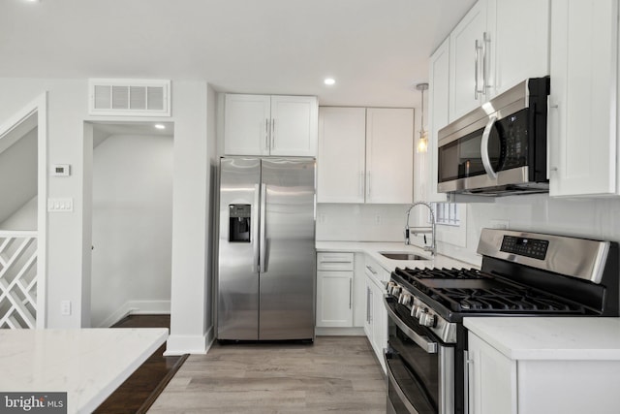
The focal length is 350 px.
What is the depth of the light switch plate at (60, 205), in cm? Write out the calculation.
Endpoints: (47, 205), (73, 205)
Physical span ≈ 23.6 cm
Apparent span = 73 − 47 = 26 px
Distance = focal length × physical span / apparent span = 350 × 23.6 / 26 = 317.7 cm
